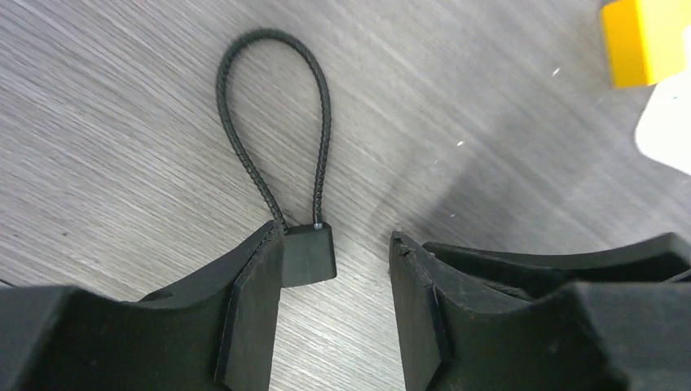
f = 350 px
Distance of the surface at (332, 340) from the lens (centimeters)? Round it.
23 cm

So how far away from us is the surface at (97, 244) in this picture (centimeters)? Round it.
20 cm

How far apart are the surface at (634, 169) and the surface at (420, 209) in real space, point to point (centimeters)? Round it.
15 cm

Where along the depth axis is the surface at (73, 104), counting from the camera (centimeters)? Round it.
18 cm

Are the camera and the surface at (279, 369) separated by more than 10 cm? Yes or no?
yes

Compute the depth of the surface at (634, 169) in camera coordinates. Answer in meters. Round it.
0.23 m

